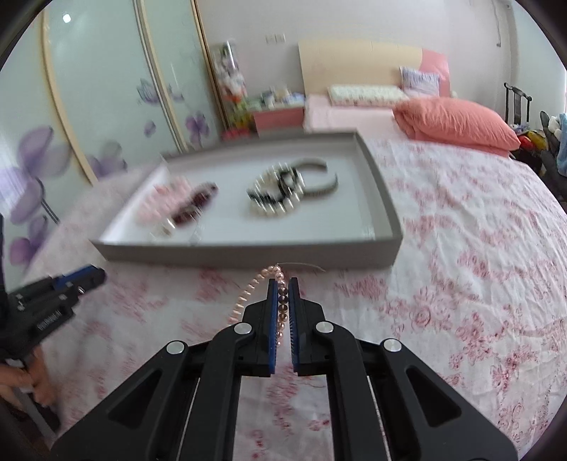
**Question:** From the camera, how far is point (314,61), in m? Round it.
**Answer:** 1.53 m from the camera.

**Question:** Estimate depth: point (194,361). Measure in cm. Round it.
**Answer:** 6 cm from the camera.

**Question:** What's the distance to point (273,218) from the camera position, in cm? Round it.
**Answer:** Depth: 22 cm.

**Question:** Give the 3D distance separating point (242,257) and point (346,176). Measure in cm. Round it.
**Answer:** About 16 cm.

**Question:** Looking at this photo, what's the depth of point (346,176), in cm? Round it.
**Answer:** Its depth is about 25 cm.

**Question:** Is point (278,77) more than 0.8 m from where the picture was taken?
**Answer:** Yep

